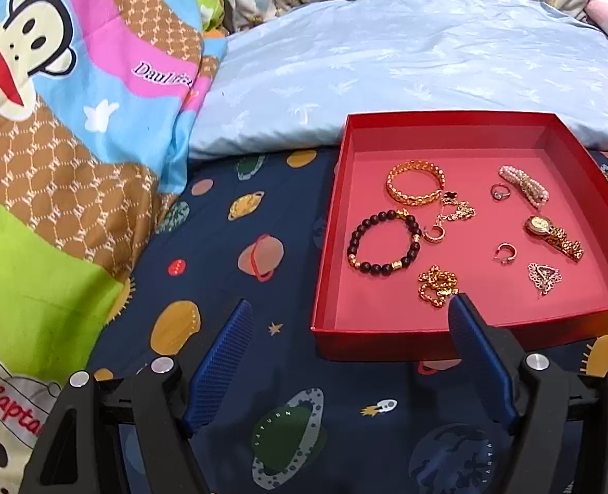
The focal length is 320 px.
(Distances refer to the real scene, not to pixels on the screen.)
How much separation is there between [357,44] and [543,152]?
40.5 cm

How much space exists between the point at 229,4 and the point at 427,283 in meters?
1.000

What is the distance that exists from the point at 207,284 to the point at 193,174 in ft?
0.649

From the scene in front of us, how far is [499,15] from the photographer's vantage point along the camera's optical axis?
0.576m

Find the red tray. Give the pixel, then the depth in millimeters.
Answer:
(607,208), 174 millimeters

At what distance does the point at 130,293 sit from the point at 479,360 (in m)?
0.305

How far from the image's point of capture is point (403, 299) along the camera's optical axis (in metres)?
0.217

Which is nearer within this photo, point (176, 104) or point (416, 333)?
point (416, 333)

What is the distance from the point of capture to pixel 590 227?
20.1 centimetres

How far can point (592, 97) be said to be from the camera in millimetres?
285

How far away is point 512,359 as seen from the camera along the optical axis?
0.069m

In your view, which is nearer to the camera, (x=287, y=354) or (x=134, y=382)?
(x=134, y=382)

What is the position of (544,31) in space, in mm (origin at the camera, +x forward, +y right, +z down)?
(511, 615, -554)

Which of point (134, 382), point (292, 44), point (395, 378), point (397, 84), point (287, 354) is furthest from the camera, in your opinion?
point (292, 44)

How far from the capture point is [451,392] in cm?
16.6

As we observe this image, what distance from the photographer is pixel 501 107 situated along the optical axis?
0.297 meters

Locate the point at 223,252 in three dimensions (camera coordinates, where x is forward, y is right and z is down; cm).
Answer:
(29.0, -7.5, 0.6)

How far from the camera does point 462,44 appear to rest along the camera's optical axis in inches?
17.97
